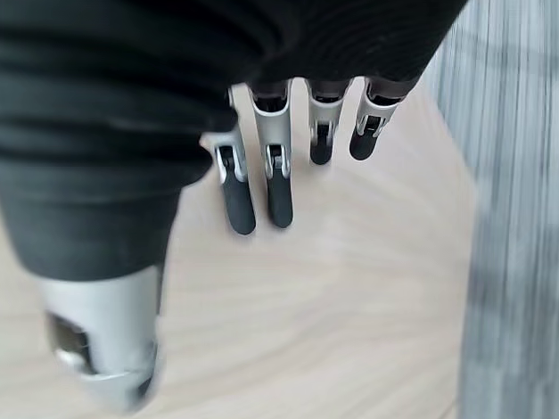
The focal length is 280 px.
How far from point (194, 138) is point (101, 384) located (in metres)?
0.06

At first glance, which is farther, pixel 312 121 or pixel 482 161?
pixel 482 161

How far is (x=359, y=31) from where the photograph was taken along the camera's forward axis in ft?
0.23

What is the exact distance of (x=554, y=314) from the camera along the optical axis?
532 millimetres

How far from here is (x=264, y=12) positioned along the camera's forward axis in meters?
0.06

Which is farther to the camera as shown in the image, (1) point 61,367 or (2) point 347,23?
(1) point 61,367

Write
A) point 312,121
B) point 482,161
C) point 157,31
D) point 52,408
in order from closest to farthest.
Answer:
point 157,31 → point 52,408 → point 312,121 → point 482,161

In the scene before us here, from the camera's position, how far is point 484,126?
2.334 ft

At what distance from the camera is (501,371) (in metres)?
0.56

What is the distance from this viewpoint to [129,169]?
47mm

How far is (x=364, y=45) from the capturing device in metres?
0.07

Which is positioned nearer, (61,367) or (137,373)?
(137,373)

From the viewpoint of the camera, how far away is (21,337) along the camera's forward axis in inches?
3.64

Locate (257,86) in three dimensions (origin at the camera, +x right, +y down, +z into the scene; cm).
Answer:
(-0.9, -4.7, 11.0)

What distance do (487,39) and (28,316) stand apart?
101.8 cm

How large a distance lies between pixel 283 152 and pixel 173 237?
80 millimetres

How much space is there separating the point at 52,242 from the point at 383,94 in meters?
0.13

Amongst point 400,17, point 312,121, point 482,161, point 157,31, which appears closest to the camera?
point 157,31

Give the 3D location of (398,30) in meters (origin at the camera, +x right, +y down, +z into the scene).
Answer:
(0.029, -0.043, 0.071)

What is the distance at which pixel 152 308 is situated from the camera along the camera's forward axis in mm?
62

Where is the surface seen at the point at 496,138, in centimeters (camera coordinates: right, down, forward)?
(51.0, -16.6, 69.0)

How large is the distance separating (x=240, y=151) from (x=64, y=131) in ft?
0.38
